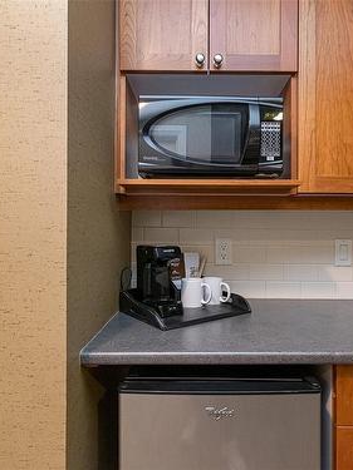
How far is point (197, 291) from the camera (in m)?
1.34
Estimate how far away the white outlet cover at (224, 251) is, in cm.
155.4
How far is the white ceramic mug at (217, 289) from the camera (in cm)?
138.5
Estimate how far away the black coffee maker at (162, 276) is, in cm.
124.2
